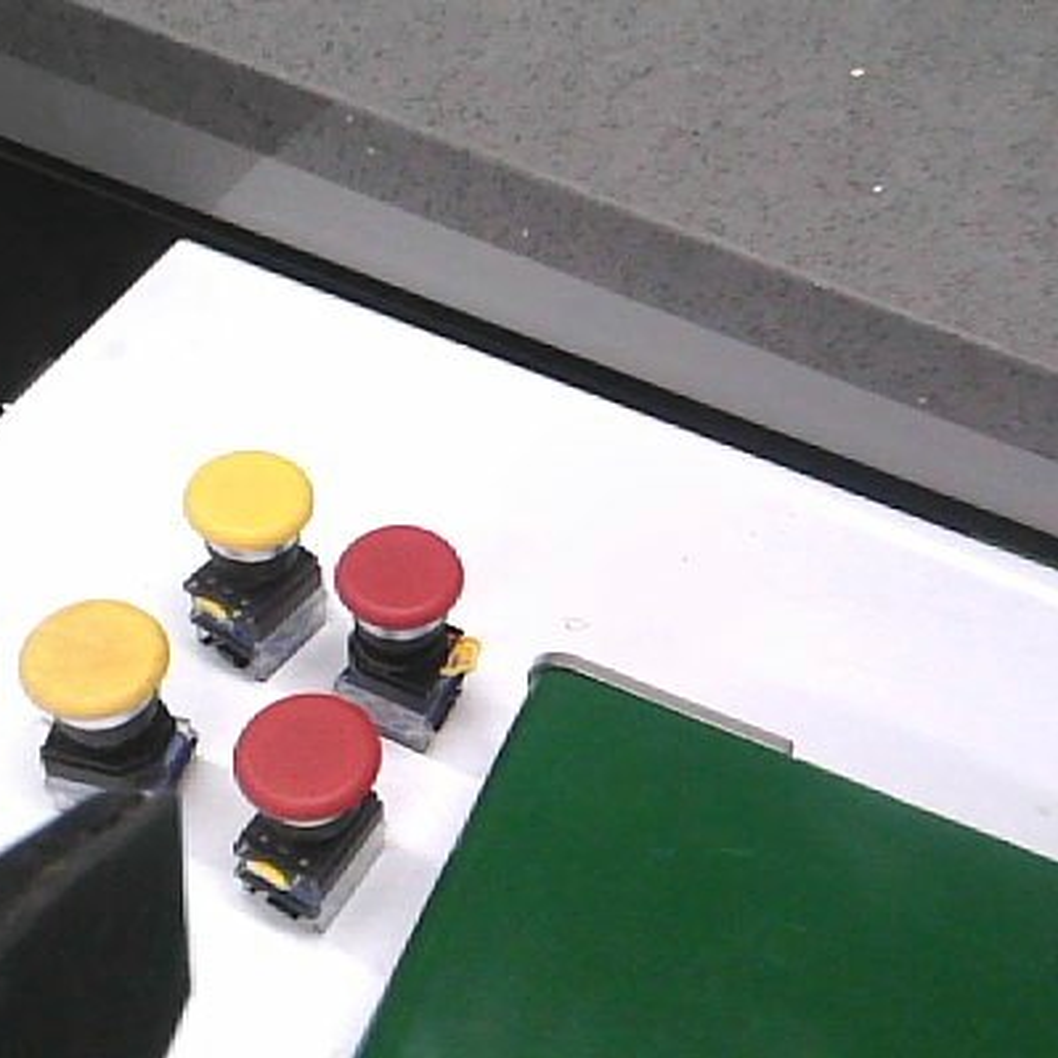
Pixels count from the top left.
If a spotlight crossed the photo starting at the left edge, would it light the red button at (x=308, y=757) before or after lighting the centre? before
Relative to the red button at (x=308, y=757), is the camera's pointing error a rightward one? yes
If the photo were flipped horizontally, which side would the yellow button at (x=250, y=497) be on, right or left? right
